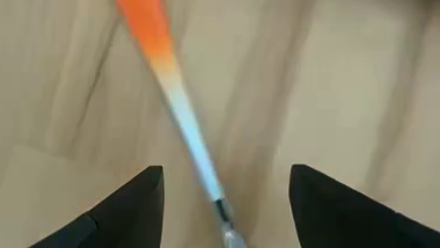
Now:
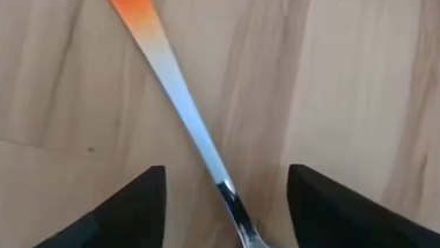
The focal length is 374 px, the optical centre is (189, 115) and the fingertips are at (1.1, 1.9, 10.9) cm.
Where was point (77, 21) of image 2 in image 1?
[107, 53]
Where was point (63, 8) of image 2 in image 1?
[96, 42]
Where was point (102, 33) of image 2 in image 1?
[127, 63]
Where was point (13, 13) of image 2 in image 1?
[53, 43]
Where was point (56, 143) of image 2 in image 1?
[83, 155]
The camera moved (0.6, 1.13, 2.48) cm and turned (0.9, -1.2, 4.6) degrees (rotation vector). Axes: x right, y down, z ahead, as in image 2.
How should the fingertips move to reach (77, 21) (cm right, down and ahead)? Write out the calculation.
Match in image 1: (107, 53)
Lens distortion: small
Corrected for the turn = (107, 53) rotated by (-0.9, 1.2, -4.6) degrees = (111, 66)
Disparity in y = 66 - 21 = 45 px
Pixels from centre = 66 - 115 = -49 px
Depth = (focal length * move down - pixels from centre * move ahead) / disparity = (374 * 1.13 - (-49) * 2.48) / 45 = (422.62 - (-121.52)) / 45 = 544.14 / 45 = 12.1 cm
Right of the camera = (x - centre x) * depth / focal length = (77 - 189) * 12.1 / 374 = -3.6 cm
Down from the camera = (y - centre y) * depth / focal length = (21 - 115) * 12.1 / 374 = -3.0 cm
From the fingertips = (right, down, depth) - fingertips = (-3.6, -3.0, 12.1) - (1.1, 1.9, 10.9) = (-4.7, -4.9, 1.2) cm
If I closed now, would that point be between the fingertips? no
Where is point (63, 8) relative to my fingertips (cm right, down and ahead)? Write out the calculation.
Match in image 1: (96, 42)
Lens distortion: small
Corrected for the turn = (96, 42) rotated by (-0.9, 1.2, -4.6) degrees = (99, 56)
Disparity in y = 56 - 8 = 48 px
Pixels from centre = 56 - 115 = -59 px
Depth = (focal length * move down - pixels from centre * move ahead) / disparity = (374 * 1.13 - (-59) * 2.48) / 48 = (422.62 - (-146.32)) / 48 = 568.94 / 48 = 11.9 cm
Right of the camera = (x - centre x) * depth / focal length = (63 - 189) * 11.9 / 374 = -4.0 cm
Down from the camera = (y - centre y) * depth / focal length = (8 - 115) * 11.9 / 374 = -3.4 cm
From the fingertips = (right, down, depth) - fingertips = (-4.0, -3.4, 11.9) - (1.1, 1.9, 10.9) = (-5.1, -5.3, 1.0) cm
If I closed now, would that point be between the fingertips? no
